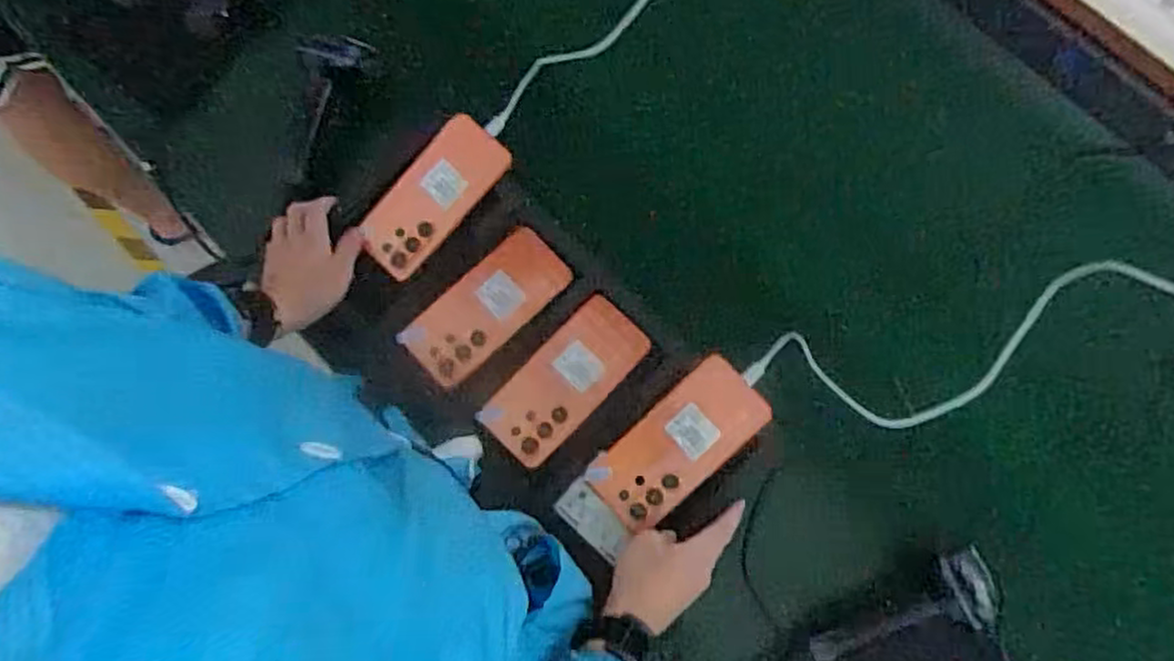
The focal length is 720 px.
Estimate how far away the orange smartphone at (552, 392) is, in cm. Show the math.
Edges: (628, 317), (504, 446)
Physical span across the line of sight ≈ 17.1 cm
Apparent span = sqrt((628 - 504)^2 + (446 - 317)^2) = 179 px
Depth = focal length * physical span / apparent span = 720 * 17.1 / 179 = 68.8 cm
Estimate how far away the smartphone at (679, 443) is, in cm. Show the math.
Edges: (608, 506), (746, 381)
Physical span across the line of sight ≈ 17.1 cm
Apparent span = sqrt((746 - 608)^2 + (506 - 381)^2) = 186 px
Depth = focal length * physical span / apparent span = 720 * 17.1 / 186 = 66.2 cm
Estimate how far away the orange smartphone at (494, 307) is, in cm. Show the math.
Edges: (420, 366), (551, 249)
Physical span across the line of sight ≈ 17.2 cm
Apparent span = sqrt((551 - 420)^2 + (366 - 249)^2) = 176 px
Depth = focal length * physical span / apparent span = 720 * 17.2 / 176 = 70.4 cm
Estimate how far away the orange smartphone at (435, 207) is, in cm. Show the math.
Edges: (489, 133), (376, 262)
Physical span across the line of sight ≈ 17.1 cm
Apparent span = sqrt((489 - 376)^2 + (262 - 133)^2) = 171 px
Depth = focal length * physical span / apparent span = 720 * 17.1 / 171 = 72.0 cm
